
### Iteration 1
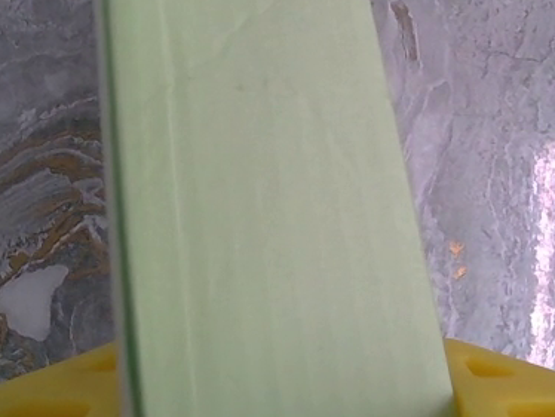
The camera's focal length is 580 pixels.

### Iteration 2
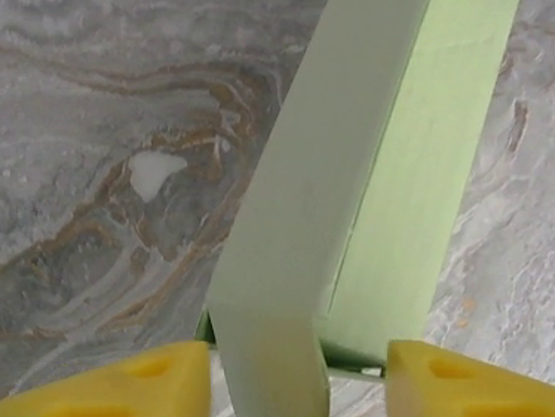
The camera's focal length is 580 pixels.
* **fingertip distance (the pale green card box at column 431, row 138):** 5.6 centimetres
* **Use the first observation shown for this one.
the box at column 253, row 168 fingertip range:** 3.9 centimetres
